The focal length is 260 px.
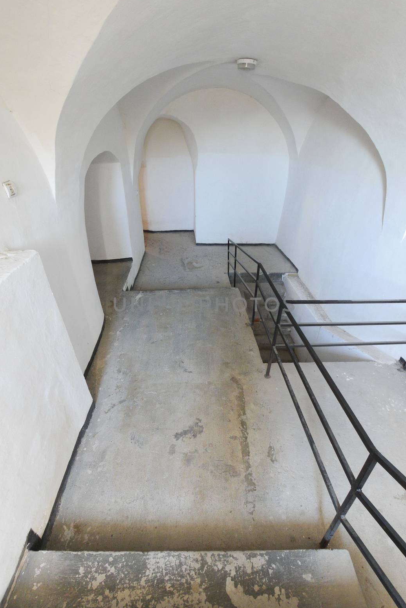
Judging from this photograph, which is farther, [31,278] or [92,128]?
[92,128]

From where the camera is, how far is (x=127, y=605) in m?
1.19

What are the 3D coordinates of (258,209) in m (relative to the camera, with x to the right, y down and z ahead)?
(1.32, -2.27, 6.30)

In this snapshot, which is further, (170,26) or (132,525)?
(170,26)

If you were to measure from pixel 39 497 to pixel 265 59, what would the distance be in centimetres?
428

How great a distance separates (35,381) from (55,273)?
0.90m

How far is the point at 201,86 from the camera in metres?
4.62

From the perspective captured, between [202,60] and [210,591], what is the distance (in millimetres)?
4323

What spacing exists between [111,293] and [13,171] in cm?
229

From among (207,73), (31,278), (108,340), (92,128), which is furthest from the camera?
(207,73)

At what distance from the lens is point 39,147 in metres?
1.77

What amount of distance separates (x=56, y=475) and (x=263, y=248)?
6043 millimetres

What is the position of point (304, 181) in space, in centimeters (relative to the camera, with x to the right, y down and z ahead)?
(191, -232, 496)

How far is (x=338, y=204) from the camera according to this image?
3.73m

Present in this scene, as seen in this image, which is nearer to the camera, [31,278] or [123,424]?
[31,278]

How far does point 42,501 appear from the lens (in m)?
1.44

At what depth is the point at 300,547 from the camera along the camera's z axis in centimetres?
147

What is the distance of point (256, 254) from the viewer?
6.27m

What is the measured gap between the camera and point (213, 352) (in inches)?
107

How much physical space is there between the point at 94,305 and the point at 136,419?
1322mm

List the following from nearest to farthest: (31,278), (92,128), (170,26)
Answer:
(31,278) < (170,26) < (92,128)

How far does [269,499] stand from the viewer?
164 centimetres

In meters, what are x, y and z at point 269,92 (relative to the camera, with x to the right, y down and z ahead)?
(1.10, -3.48, 4.31)
